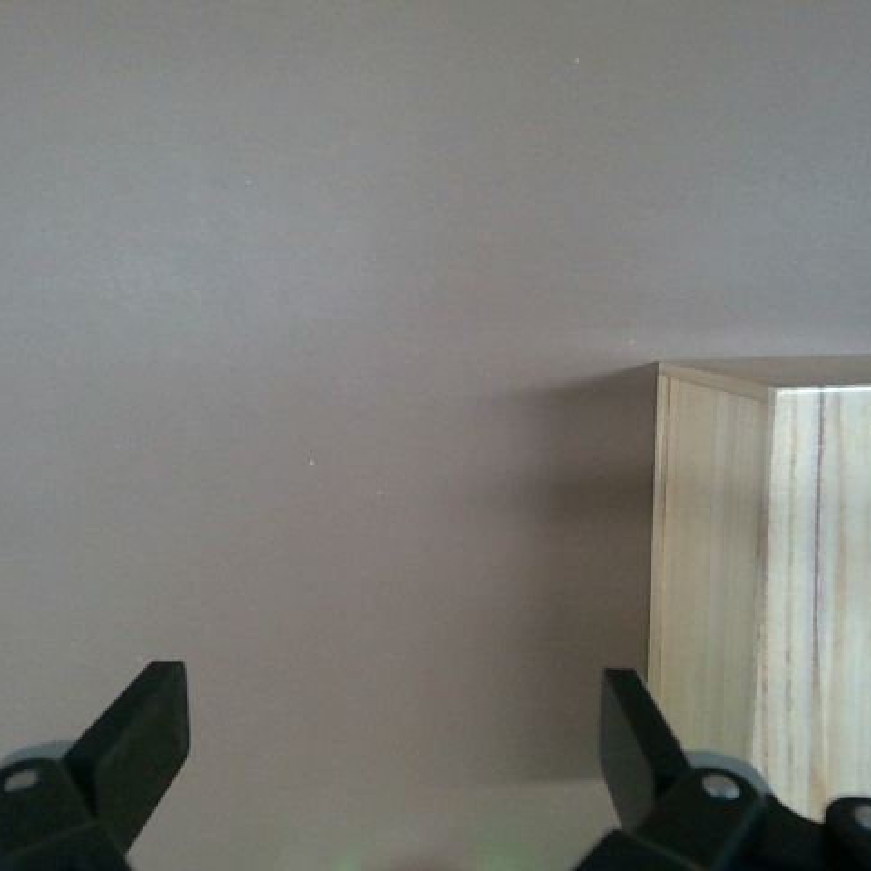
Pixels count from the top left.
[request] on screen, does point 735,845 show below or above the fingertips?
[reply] below
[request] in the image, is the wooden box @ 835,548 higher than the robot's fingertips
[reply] yes
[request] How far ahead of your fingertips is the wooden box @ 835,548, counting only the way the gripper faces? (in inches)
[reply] 10.4
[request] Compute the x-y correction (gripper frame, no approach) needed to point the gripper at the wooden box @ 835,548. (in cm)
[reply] 25.3 to the right, 2.6 down
